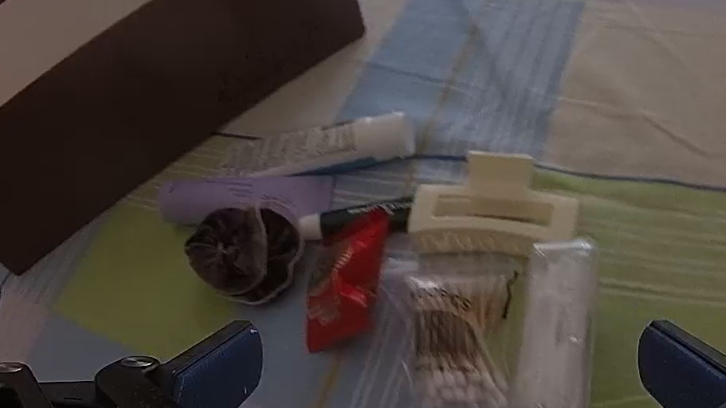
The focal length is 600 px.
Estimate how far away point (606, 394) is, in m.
0.260
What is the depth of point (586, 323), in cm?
22.8
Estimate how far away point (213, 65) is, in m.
0.390
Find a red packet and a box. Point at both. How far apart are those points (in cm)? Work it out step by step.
Red packet: pixel (347, 272), depth ≈ 28.9 cm
Box: pixel (174, 13), depth ≈ 34.7 cm
Difference across the image ≈ 19.9 cm
Depth difference = 34.7 − 28.9 = 5.8 cm
Straight-line distance = √(difference across the image² + depth difference²) = √(19.9² + 5.8²) = 20.7 cm
